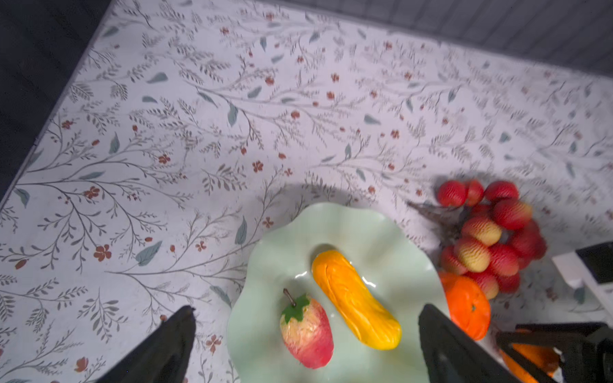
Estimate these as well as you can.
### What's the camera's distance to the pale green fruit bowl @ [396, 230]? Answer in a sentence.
I'd say 27.7 centimeters.

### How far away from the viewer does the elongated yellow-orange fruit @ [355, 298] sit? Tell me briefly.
25.6 centimeters, roughly.

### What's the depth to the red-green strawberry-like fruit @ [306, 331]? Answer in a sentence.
I'd say 23.1 centimeters.

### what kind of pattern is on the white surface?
it has a floral print with thin vines, grey leaves and small reddish flowers.

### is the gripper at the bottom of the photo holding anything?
no, its dark fingers are spread apart with nothing gripped between them.

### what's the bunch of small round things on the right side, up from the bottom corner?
a cluster of red and yellow grape-like fruit

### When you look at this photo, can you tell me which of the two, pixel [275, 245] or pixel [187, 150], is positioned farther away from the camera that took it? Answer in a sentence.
That would be pixel [187, 150].

